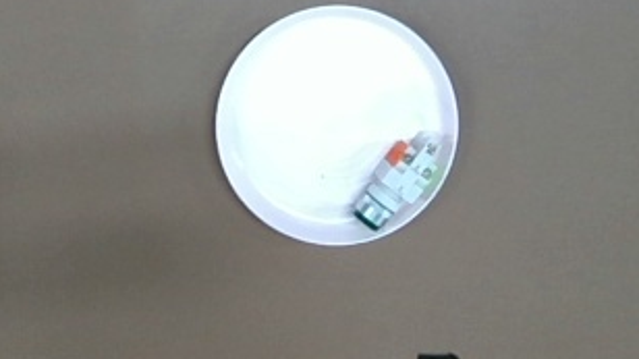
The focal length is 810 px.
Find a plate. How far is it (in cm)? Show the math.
Position in the image: (337, 81)
Endpoints: (216, 126), (457, 126)
Apparent size = 457 - 216 = 241 px
Real size ≈ 18.4 cm
Distance = focal length · real size / apparent size = 810 · 18.4 / 241 = 61.8 cm
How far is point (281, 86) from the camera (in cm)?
62.5
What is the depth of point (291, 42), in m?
0.62
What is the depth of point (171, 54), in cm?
63.1
